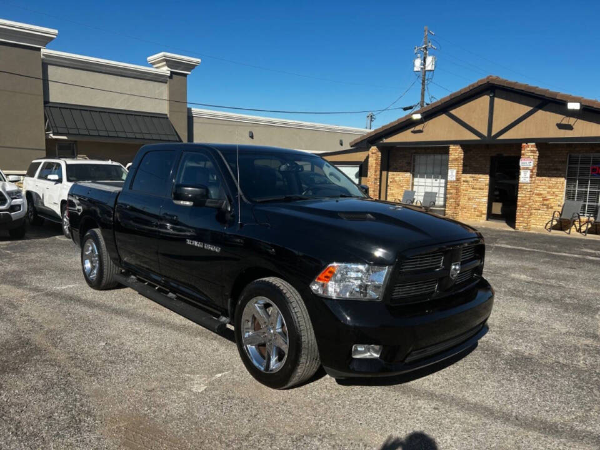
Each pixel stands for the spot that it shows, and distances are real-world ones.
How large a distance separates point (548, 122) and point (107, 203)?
13443 mm

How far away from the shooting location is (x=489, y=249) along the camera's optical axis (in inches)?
430

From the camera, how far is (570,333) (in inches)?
199

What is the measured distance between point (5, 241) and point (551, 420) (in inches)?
421

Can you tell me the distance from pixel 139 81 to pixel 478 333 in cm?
2450

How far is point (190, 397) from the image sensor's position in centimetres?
348

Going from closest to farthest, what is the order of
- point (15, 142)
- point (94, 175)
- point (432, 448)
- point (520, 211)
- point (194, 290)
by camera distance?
point (432, 448) → point (194, 290) → point (94, 175) → point (520, 211) → point (15, 142)

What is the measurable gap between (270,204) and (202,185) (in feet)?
2.21

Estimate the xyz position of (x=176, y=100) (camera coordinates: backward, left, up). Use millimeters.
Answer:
(-25797, 6678, 6711)

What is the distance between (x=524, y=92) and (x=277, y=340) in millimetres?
14228

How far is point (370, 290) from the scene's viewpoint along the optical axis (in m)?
3.13

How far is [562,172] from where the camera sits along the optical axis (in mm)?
15172

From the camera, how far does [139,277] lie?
17.6ft

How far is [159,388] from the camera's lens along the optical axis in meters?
3.60

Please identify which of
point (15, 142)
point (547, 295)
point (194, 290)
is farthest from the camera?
point (15, 142)

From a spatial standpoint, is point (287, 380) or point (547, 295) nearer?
point (287, 380)

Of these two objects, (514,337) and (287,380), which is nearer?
(287,380)

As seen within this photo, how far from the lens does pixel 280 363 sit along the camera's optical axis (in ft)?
11.3

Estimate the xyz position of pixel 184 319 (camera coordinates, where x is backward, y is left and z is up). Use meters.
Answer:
(-5.21, 1.26, -1.03)

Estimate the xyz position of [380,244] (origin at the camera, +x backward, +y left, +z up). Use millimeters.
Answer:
(-3184, -540, -127)

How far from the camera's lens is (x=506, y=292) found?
22.0ft

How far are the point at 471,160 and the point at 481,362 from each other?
14540 mm

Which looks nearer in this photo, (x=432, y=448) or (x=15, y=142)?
(x=432, y=448)
